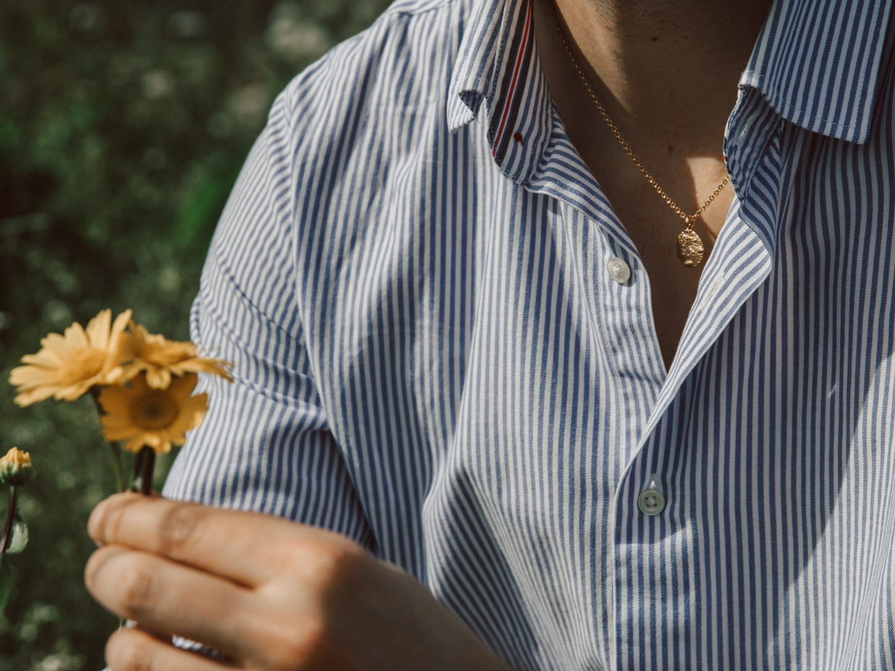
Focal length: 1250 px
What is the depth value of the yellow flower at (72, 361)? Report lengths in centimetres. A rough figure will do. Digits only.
41

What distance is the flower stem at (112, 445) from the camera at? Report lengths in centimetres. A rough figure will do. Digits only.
42

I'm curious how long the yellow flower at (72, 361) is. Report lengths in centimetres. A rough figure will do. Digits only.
5

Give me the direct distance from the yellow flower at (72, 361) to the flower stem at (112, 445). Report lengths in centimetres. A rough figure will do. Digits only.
3

